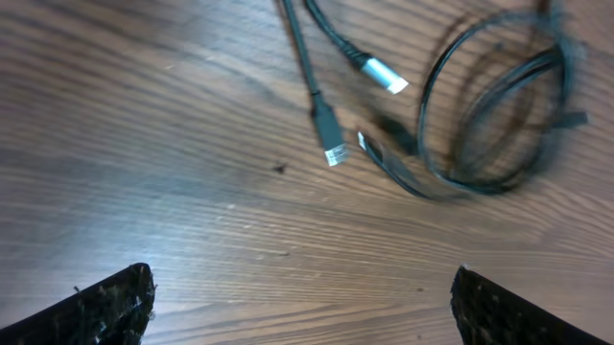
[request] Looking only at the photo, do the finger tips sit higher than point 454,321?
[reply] yes
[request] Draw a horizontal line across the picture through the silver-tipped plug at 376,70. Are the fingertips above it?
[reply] no
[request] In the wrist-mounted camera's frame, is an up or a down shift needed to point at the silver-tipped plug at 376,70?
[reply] up
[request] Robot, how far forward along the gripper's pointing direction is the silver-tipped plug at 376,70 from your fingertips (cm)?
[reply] 12.6 centimetres
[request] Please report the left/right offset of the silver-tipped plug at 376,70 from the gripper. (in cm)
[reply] right by 4.2 centimetres
